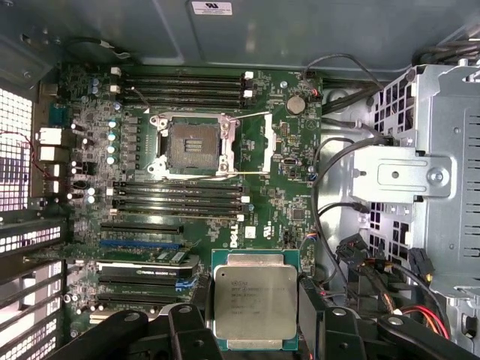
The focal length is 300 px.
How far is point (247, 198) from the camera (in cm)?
32.1
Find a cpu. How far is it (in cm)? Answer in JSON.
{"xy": [255, 304], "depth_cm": 15.1}
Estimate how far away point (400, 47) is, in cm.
27.5
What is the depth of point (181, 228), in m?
0.337
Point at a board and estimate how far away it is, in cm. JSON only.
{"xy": [285, 203], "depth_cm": 33.7}
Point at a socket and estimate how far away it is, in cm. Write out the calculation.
Position in the image: (194, 142)
Opposite edges: (157, 144), (232, 148)
Size in the image = √((232 − 157)² + (148 − 144)²) = 75 px
True size ≈ 8.6 cm
Distance from the camera = focal length × true size / size in the image = 300 × 8.6 / 75 = 34.4 cm
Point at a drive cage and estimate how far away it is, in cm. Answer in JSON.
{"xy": [420, 164], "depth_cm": 25.4}
